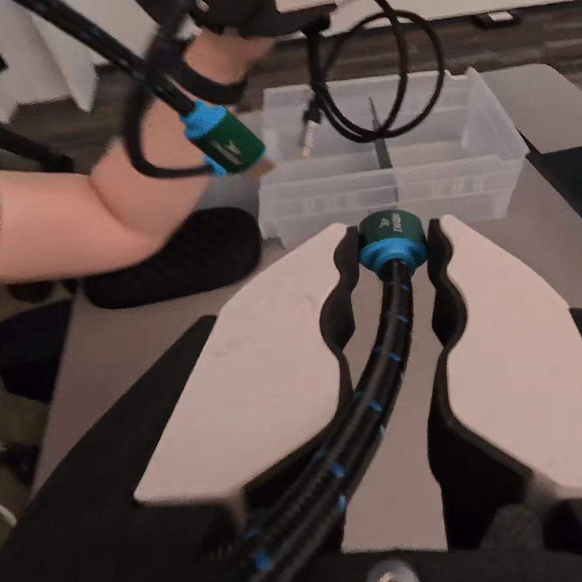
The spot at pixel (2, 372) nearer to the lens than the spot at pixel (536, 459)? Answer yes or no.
no
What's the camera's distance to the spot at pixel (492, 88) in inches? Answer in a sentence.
It's roughly 29.4 inches from the lens.
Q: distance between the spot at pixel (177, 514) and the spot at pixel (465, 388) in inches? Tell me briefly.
Close to 1.7 inches.
